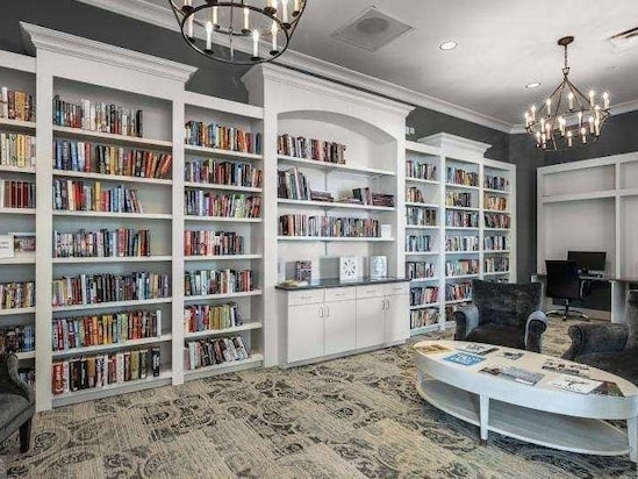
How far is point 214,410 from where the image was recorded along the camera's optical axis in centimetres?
294

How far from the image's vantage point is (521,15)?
369cm

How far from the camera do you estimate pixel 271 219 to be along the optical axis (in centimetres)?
395

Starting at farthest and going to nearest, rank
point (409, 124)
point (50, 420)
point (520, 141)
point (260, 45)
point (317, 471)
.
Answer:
point (520, 141)
point (409, 124)
point (260, 45)
point (50, 420)
point (317, 471)

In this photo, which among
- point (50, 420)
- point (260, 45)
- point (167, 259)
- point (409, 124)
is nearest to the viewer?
point (50, 420)

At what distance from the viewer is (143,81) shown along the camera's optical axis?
3296 mm

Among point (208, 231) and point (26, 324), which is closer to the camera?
point (26, 324)

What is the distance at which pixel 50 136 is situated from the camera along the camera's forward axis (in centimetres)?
289

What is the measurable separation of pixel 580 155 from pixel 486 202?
6.26ft

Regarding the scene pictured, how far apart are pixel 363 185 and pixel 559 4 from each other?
2.65 meters

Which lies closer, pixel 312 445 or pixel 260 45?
pixel 312 445

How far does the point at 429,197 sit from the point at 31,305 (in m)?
4.84

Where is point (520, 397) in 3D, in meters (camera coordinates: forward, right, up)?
(2.36, 1.18, -0.93)

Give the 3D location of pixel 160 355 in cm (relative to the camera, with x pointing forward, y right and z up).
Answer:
(359, -146, -106)

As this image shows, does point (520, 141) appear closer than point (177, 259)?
No

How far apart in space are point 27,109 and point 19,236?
947 mm

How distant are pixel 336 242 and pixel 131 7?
3.14 metres

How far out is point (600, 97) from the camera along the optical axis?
19.2 feet

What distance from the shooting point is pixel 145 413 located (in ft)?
9.43

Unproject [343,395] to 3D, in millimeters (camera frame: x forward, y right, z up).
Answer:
(3267, 199, -1291)

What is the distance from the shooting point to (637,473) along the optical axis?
221cm

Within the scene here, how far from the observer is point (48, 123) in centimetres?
288

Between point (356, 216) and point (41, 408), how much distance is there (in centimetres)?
370
